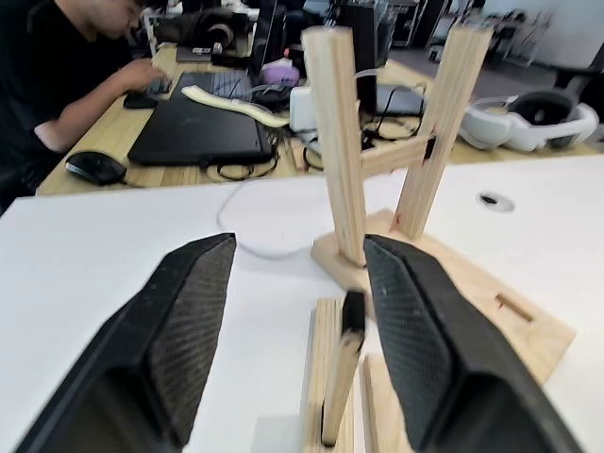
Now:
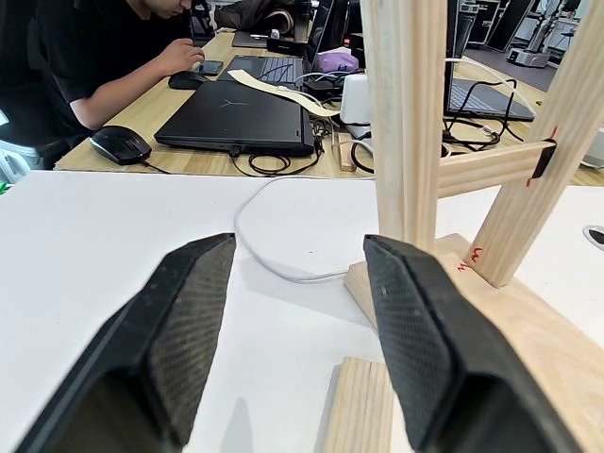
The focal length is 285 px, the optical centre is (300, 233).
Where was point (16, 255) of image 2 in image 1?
[30, 269]
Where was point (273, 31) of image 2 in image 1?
[215, 45]
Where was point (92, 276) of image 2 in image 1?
[107, 276]
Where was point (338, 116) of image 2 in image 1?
[288, 125]
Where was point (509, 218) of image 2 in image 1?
[414, 191]
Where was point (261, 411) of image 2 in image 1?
[265, 343]
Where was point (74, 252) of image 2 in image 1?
[83, 260]
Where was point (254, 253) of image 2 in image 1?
[238, 242]
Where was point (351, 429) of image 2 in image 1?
[327, 340]
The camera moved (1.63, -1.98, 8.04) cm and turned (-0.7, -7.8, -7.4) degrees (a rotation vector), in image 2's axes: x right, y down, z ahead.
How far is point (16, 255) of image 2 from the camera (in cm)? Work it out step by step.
In image 1: (30, 269)
Lens distortion: small
With the camera's turn undone = (30, 269) rotated by (0.7, 7.8, 7.4) degrees = (94, 233)
Disparity in x = 94 - 16 = 78 px
Pixels from centre = 94 - 300 = -206 px
Depth = (focal length * move right - pixels from centre * move ahead) / disparity = (285 * 1.63 - (-206) * 8.04) / 78 = (464.55 - (-1656.24)) / 78 = 2120.79 / 78 = 27.2 cm
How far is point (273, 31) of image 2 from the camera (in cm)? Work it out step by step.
In image 1: (215, 45)
Lens distortion: small
With the camera's turn undone = (215, 45) rotated by (0.7, 7.8, 7.4) degrees = (280, 38)
Disparity in x = 280 - 273 = 7 px, too small to triangulate
Depth by eye: about 102.6 cm
